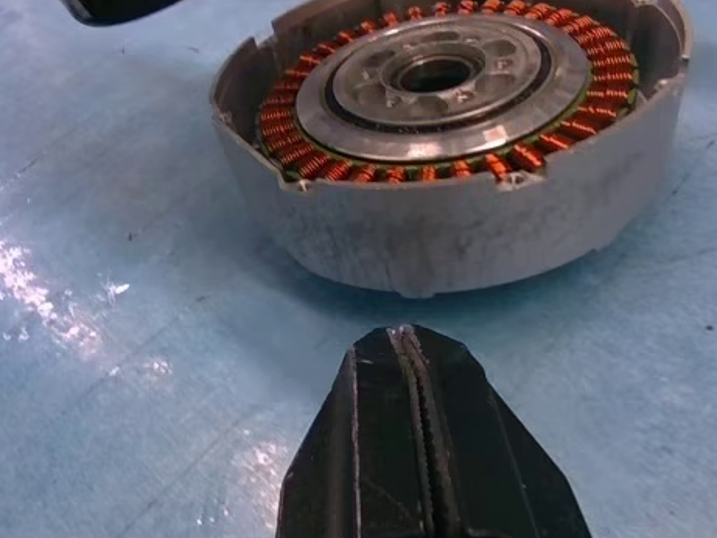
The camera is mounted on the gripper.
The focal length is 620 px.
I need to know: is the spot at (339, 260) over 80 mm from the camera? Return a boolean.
True
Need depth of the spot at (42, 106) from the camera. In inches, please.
9.2
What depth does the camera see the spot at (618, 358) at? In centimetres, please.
11.4
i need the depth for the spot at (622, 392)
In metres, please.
0.109
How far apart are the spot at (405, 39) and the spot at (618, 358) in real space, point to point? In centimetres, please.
8.7
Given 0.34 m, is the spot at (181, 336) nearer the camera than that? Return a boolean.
True
